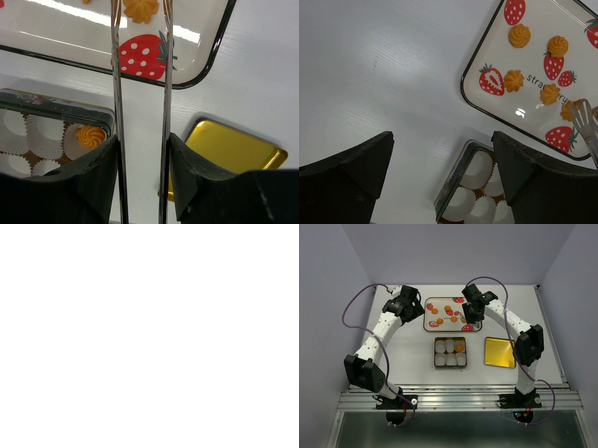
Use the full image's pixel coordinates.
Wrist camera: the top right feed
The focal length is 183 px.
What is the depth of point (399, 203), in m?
0.371
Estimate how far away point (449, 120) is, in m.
0.354
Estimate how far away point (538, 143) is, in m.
0.397
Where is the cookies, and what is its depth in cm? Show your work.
Pixel: (519, 36)
Edge pixels: (519, 24), (519, 47)
Size in the image = 47 - 24 = 23 px
True size ≈ 4.0 cm
Distance from the camera = focal length * true size / size in the image = 183 * 4.0 / 23 = 31.8 cm
